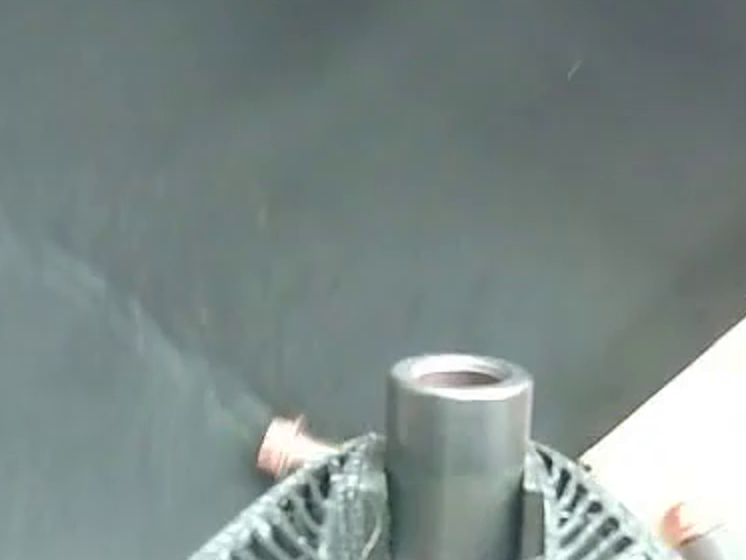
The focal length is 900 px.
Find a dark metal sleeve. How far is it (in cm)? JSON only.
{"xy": [457, 543], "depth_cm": 12.2}
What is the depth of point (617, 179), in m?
0.34
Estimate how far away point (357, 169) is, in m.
0.34
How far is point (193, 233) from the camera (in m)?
0.33
